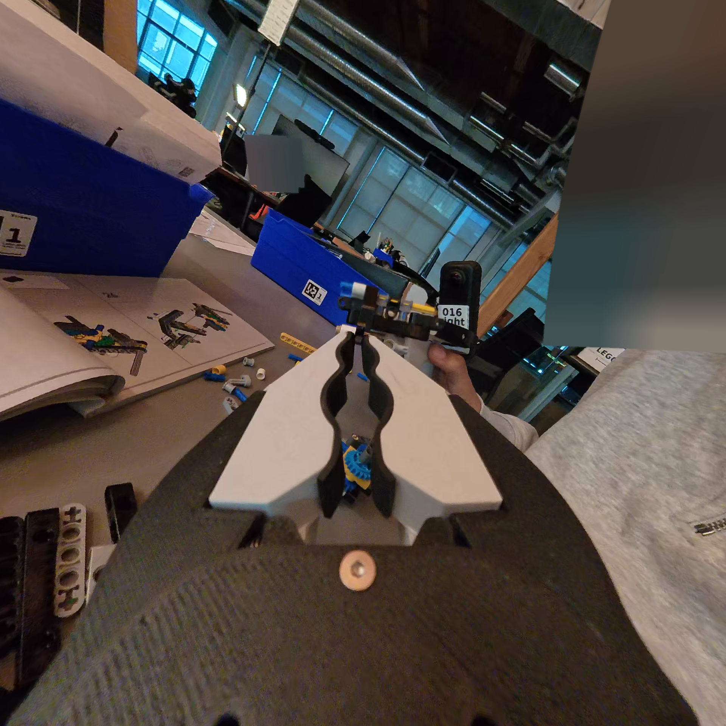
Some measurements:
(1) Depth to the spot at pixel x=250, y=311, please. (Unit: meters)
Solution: ~0.38 m
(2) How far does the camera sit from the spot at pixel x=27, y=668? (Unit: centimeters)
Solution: ~8 cm
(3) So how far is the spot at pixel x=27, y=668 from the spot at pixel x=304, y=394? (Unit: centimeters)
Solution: ~10 cm
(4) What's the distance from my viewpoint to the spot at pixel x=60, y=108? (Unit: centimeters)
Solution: ~16 cm
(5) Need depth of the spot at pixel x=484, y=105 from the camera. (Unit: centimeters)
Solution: ~374 cm
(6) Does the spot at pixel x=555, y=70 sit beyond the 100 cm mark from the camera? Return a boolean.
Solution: True
